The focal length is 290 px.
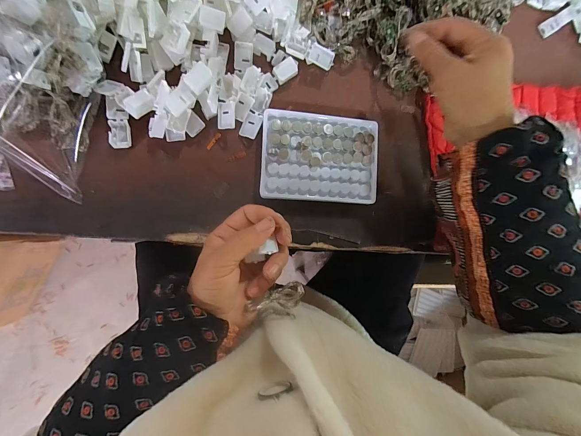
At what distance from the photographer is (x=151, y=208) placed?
0.300 metres

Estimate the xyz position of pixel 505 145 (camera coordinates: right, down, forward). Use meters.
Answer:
(0.171, -0.058, 0.228)

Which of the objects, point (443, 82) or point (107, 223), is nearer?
point (443, 82)

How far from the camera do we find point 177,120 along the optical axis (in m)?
0.291

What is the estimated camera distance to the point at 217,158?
0.314 metres

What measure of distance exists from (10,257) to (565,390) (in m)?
1.041

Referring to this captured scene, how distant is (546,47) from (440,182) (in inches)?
12.15

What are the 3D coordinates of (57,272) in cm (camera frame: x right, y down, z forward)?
(-74.6, 17.4, 91.9)

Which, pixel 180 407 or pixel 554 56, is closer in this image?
pixel 180 407

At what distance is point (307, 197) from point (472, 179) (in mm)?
155

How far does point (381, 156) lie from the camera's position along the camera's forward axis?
13.76 inches

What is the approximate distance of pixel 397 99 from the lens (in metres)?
0.358

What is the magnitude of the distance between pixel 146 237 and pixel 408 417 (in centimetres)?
27.8

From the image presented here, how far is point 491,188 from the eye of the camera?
241 mm

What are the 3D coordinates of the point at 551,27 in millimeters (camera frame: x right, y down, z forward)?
(361, -263, 397)

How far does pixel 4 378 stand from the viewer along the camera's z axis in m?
0.908

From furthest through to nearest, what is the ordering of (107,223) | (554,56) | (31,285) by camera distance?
1. (31,285)
2. (554,56)
3. (107,223)

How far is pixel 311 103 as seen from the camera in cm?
33.7

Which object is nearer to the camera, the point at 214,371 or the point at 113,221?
the point at 214,371

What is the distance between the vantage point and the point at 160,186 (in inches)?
11.89

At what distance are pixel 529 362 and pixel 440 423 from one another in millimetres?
109

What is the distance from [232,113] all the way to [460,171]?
22.8cm

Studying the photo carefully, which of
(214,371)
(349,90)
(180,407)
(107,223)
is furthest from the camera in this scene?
(349,90)
